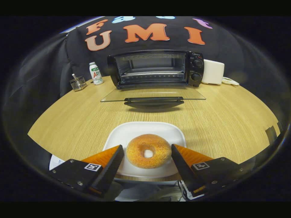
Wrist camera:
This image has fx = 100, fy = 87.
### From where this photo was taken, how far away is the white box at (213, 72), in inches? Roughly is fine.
The white box at (213, 72) sits about 14 inches away.

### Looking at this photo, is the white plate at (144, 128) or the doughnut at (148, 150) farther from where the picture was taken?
The white plate lies farther out.

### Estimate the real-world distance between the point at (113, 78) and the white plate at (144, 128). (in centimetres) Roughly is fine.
They're about 29 centimetres apart.

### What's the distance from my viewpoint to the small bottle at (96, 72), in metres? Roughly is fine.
Roughly 0.54 metres from the viewpoint.

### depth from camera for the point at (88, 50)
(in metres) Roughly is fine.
0.82 metres from the camera.

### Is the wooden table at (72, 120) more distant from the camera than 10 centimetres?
yes

